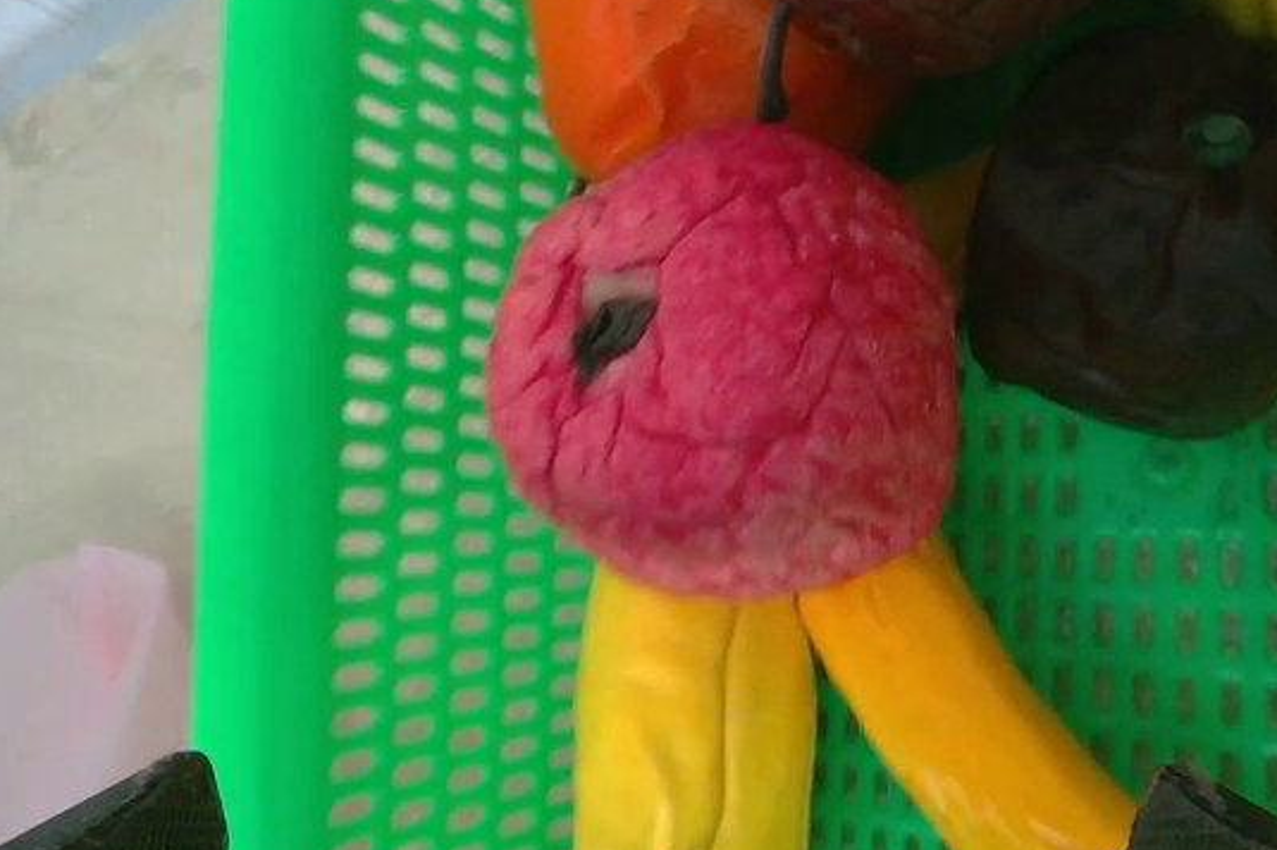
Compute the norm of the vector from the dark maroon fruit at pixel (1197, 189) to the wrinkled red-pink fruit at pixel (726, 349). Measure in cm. 6.3 cm
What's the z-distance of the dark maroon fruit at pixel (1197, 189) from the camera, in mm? 115 mm
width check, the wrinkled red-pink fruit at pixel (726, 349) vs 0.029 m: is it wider Yes
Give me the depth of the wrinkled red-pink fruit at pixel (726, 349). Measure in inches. 4.2 in
